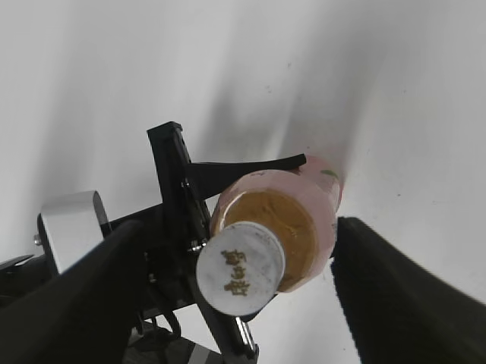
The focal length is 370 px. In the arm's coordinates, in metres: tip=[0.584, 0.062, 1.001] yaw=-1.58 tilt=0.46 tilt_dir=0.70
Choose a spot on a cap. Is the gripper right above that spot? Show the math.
Cap: at (239, 268)
Where the gripper would land: (248, 239)
Offset right in the image ≈ -0.003 m
Offset up in the image ≈ -0.010 m
Image right, in the arm's axes = (cos(yaw), sin(yaw)) = (cos(-1.58), sin(-1.58)) = (-0.009, -1.000)
Image up, in the arm's axes = (-sin(yaw), cos(yaw)) = (1.000, -0.009)
Move = offset right × image right + offset up × image up = -0.003 × (-0.009, -1.000) + (-0.010) × (1.000, -0.009) = (-0.010, 0.003) m
Target = tip + move = (0.584, 0.062) + (-0.010, 0.003) = (0.574, 0.065) m
Distance to move = √((-0.010)² + 0.003²) = 0.010 m
Lined up (within 0.02 m)? 0.010 < 0.02, so yes
